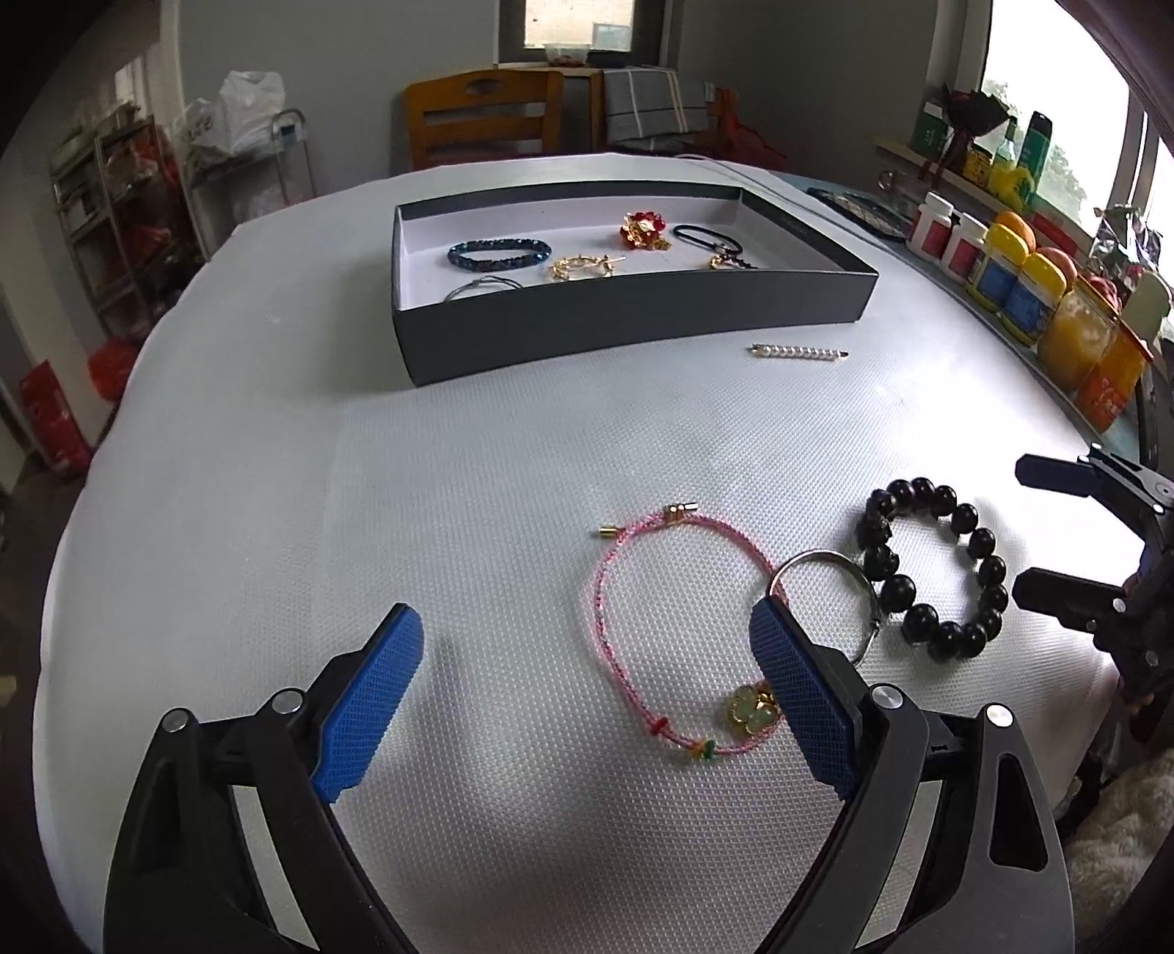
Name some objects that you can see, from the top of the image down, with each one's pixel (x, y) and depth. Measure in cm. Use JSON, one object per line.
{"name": "red gold brooch", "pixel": [641, 230], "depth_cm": 28.2}
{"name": "blue braided bracelet", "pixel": [538, 251], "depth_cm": 27.7}
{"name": "gold bracelet", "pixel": [563, 269], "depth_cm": 24.9}
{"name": "dark gray box", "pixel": [439, 340], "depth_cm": 17.8}
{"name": "black bead bracelet", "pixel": [947, 641], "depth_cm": 11.6}

